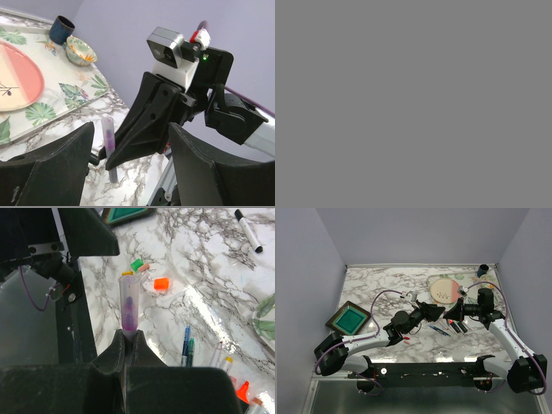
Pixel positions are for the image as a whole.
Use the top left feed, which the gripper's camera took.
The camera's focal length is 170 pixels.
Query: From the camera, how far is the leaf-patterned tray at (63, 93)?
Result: 0.494 metres
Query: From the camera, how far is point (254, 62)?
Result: 0.551 metres
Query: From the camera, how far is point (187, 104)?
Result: 0.209 metres
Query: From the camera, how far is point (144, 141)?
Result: 0.223 metres
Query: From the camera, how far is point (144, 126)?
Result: 0.208 metres
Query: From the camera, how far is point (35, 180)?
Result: 0.066 metres
